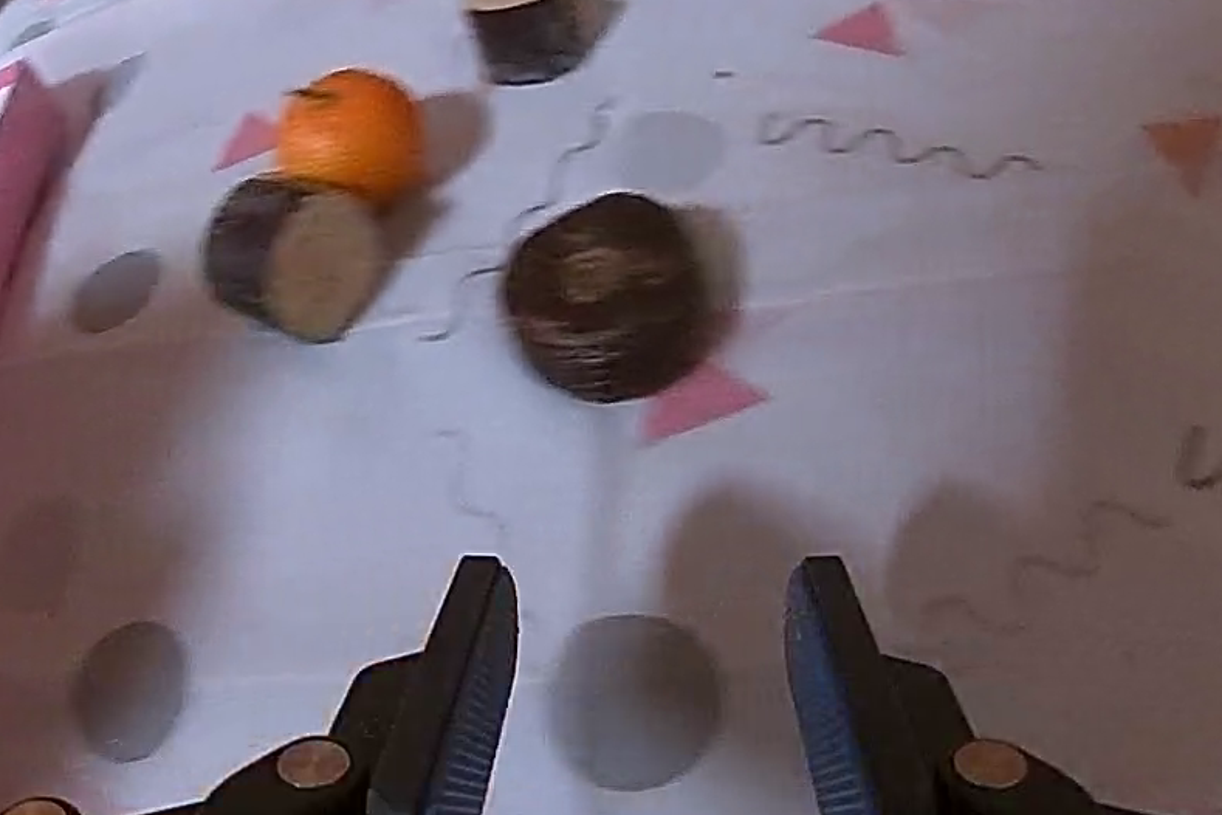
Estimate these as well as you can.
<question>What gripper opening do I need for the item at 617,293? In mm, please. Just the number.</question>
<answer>40</answer>
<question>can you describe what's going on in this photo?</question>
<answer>a gripper is pointing at a white surface patterned with grey dots, pink triangles and dark squiggles. there's an orange fruit with a chunky purplish piece with a pale cut face beside it, a dark brown roundish thing near the middle, and part of another dark and pale piece at the top edge. the picture is a bit blurry, with some shadows across the surface.</answer>
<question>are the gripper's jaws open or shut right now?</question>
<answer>open, with nothing held</answer>
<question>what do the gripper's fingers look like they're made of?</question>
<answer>black and blue plastic or rubber</answer>
